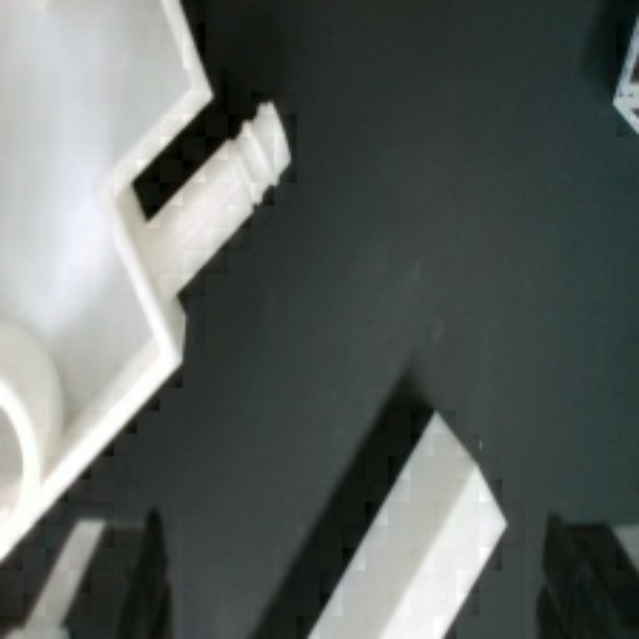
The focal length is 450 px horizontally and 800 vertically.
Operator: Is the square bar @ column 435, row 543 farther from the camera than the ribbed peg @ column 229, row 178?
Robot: yes
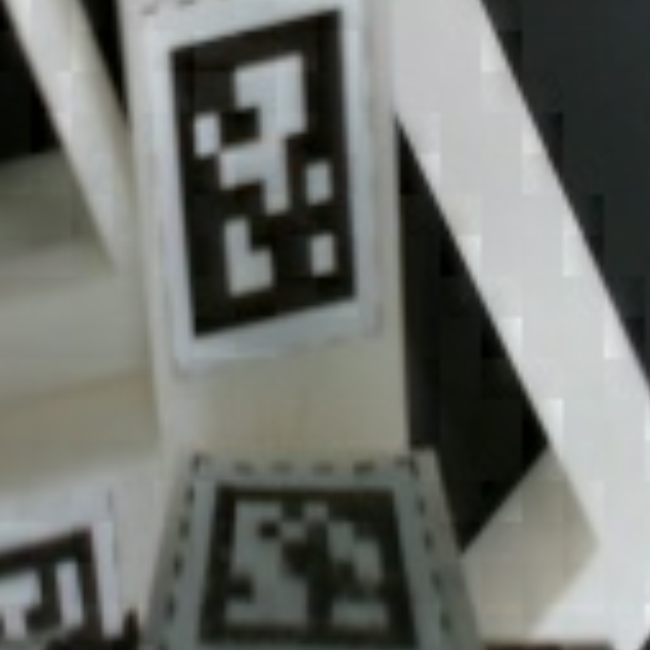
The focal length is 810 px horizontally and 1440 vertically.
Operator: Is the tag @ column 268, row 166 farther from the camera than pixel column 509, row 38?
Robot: no
